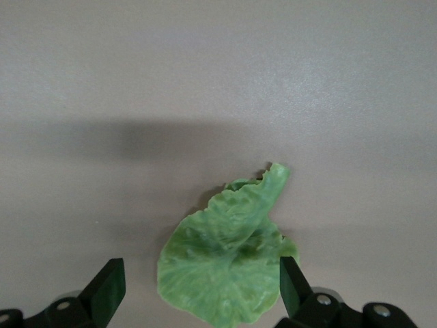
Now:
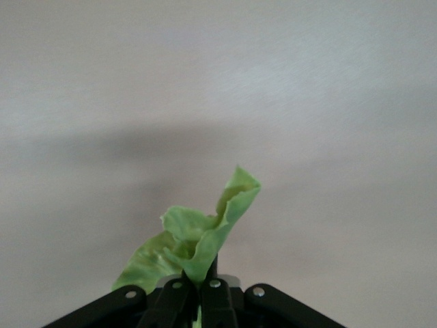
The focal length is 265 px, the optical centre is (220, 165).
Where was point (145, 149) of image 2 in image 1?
[70, 130]
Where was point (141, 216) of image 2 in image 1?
[58, 203]
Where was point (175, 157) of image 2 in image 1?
[102, 144]
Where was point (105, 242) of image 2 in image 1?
[17, 227]
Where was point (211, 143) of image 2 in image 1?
[143, 134]
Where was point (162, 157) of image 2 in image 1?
[88, 142]
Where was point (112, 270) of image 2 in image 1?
[21, 258]
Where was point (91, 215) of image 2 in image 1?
[4, 195]
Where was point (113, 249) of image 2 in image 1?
[24, 235]
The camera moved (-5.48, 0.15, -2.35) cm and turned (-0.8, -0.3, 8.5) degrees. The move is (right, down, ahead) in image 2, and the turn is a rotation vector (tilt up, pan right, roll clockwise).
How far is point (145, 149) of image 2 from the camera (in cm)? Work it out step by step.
In image 1: (70, 130)
Lens distortion: small
Without the rotation = (70, 130) rotated by (0.8, 0.3, -8.5) degrees = (68, 149)
Disparity in x = 68 - 145 = -77 px
Pixels from centre = 68 - 220 = -152 px
Depth = (focal length × move right - pixels from centre × move ahead) / disparity = (265 × (-5.48) - (-152) × (-2.35)) / (-77) = (-1452.2 - 357.2) / (-77) = -1809.4 / (-77) = 23.5 cm
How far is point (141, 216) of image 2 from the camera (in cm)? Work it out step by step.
In image 1: (58, 203)
Lens distortion: small
Without the rotation = (58, 203) rotated by (0.8, 0.3, -8.5) degrees = (67, 222)
Disparity in x = 67 - 141 = -74 px
Pixels from centre = 67 - 220 = -153 px
Depth = (focal length × move right - pixels from centre × move ahead) / disparity = (265 × (-5.48) - (-153) × (-2.35)) / (-74) = (-1452.2 - 359.55) / (-74) = -1811.75 / (-74) = 24.5 cm
